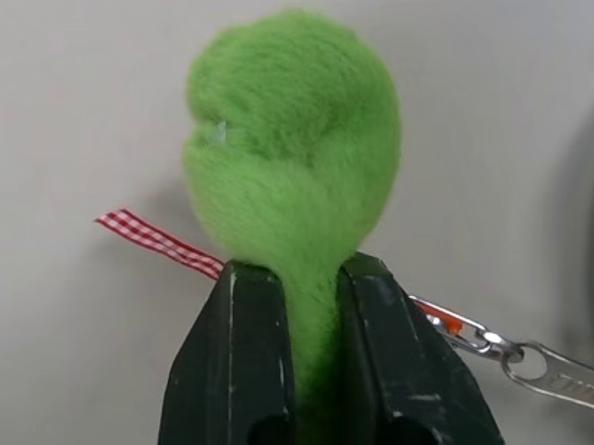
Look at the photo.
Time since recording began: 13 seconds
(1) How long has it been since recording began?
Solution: 13 seconds
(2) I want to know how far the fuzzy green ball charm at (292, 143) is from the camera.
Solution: 8.8 centimeters
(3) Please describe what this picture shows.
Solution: Two dark gripper jaws hold a fluffy green item above a pale surface, with a checked ribbon to the left and a metal clasp and zipper pull to the right.
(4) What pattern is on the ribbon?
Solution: The ribbon has a red and white checked pattern.
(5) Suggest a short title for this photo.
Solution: Fuzzy green item in a gripper
